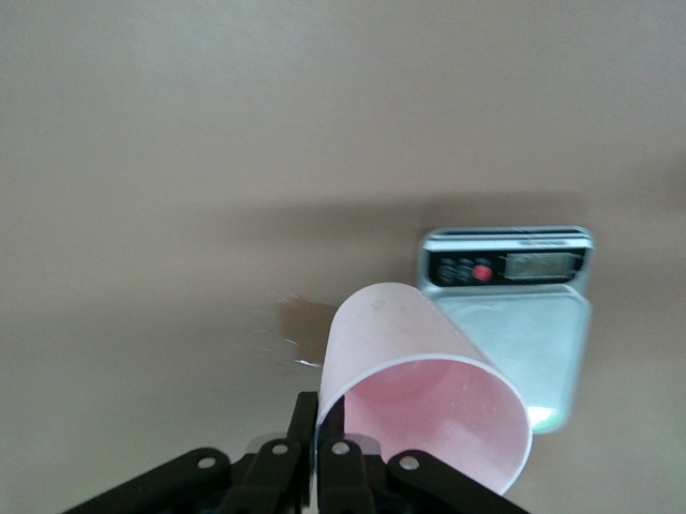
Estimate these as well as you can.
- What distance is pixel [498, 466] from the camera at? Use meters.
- 0.156 metres
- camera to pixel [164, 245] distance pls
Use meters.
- 0.337 metres
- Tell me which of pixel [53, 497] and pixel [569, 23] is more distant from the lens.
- pixel [53, 497]
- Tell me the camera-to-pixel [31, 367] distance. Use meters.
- 0.362 metres
